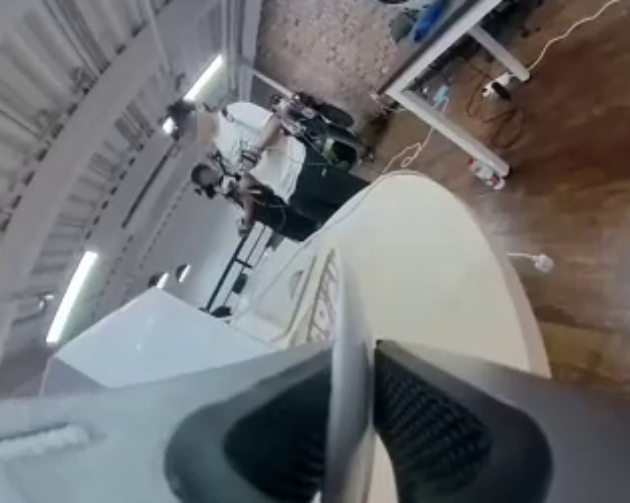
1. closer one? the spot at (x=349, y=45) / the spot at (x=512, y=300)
the spot at (x=512, y=300)
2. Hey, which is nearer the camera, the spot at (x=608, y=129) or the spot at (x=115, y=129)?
the spot at (x=608, y=129)
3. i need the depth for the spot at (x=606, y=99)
2.4 feet
